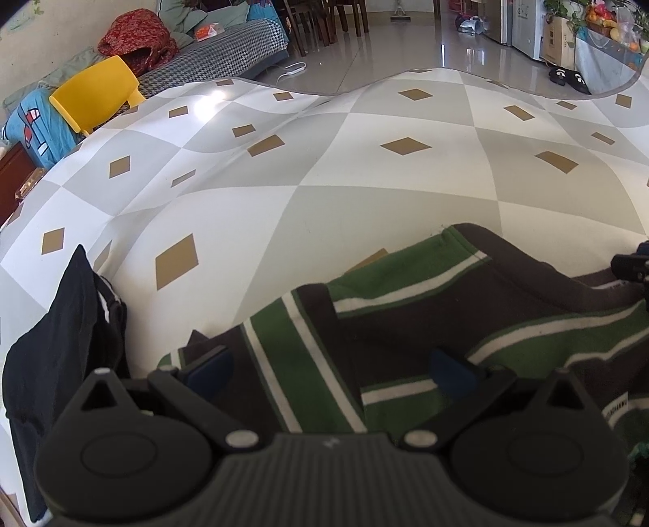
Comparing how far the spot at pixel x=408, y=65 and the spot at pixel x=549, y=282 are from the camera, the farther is the spot at pixel x=408, y=65.
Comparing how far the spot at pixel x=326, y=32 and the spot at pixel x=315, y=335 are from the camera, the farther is the spot at pixel x=326, y=32.
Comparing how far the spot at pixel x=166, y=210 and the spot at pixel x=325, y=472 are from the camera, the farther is the spot at pixel x=166, y=210.
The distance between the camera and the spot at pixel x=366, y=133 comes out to 32.8 centimetres.
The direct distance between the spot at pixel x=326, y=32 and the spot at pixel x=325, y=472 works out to 272.6 centimetres.
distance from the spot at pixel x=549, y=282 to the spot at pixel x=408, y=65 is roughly 178.6 centimetres
